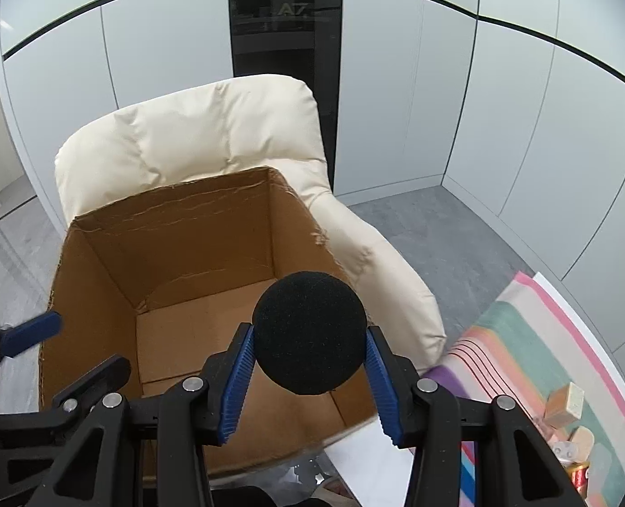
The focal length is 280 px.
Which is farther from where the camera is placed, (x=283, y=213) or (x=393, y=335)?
(x=393, y=335)

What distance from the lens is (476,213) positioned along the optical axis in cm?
133.0

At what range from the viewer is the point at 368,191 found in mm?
1326

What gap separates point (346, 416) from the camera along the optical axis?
0.985ft

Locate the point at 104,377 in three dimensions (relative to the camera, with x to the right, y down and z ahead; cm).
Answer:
(-10.3, 6.1, 9.9)

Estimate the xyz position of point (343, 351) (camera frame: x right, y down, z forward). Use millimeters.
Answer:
(13, 40, 110)

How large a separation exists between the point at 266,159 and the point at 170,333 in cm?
34.9

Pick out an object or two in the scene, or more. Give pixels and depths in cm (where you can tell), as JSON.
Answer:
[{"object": "small tan box", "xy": [565, 405]}, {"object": "grey floor", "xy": [417, 219], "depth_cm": 128.3}, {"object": "black foam ball", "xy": [309, 332], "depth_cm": 11.3}, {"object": "chair", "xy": [214, 124], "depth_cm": 44.8}]

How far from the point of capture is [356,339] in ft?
0.366

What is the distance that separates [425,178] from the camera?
1432 mm

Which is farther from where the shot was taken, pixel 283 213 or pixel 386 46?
pixel 386 46

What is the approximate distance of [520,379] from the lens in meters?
0.302

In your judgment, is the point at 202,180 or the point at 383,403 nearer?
the point at 383,403

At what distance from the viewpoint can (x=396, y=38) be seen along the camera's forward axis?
798 mm

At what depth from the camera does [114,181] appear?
0.379 meters

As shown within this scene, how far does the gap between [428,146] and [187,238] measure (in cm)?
130.2

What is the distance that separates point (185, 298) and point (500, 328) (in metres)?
0.525

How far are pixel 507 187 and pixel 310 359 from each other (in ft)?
4.646
